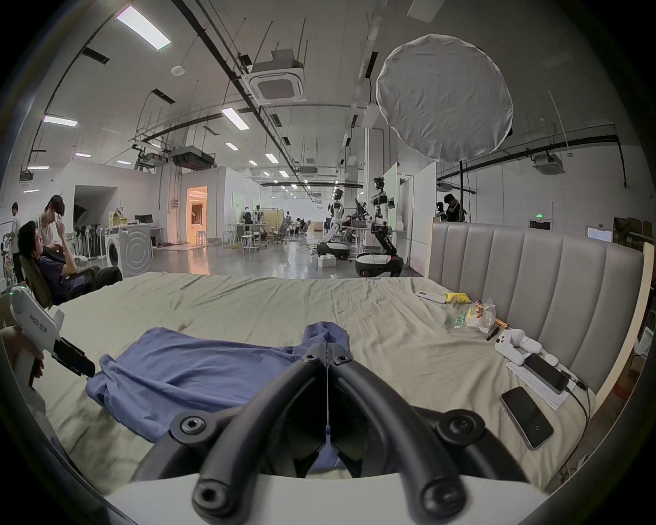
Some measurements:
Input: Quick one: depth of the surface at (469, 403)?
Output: 23.8 cm from the camera.
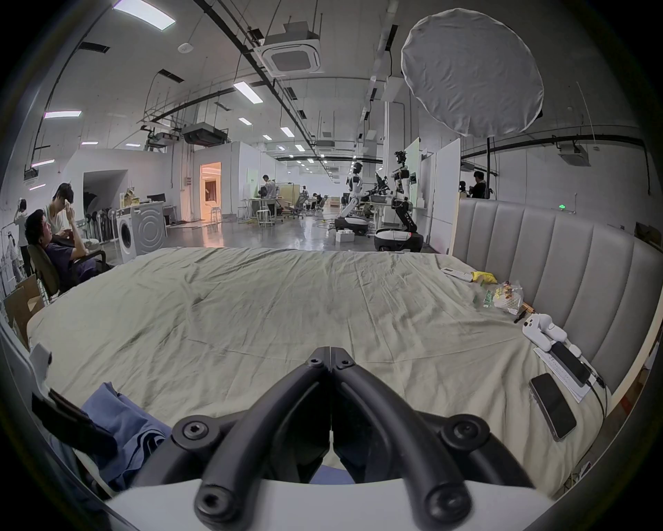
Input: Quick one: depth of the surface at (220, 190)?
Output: 619.0 cm from the camera.
